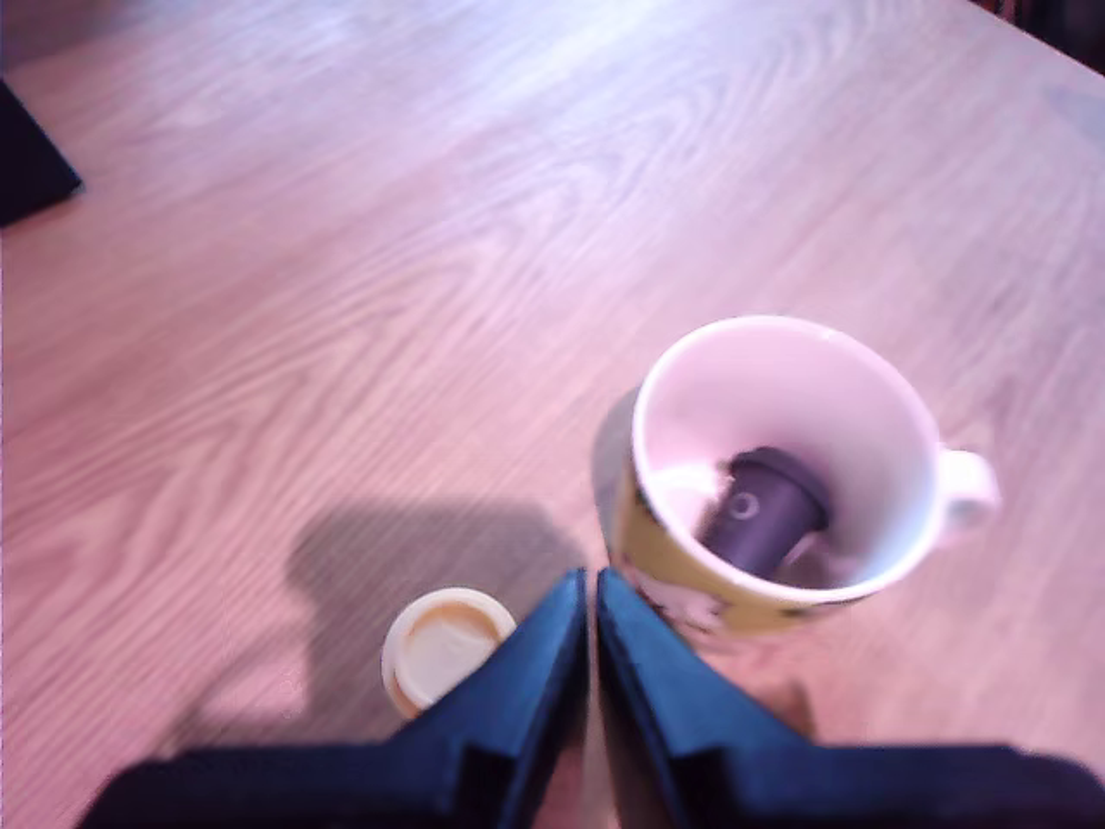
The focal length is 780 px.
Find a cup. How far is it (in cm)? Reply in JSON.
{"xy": [788, 384], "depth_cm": 24.0}
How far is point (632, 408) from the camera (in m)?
0.30
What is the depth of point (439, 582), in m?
0.26
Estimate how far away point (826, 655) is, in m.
0.26
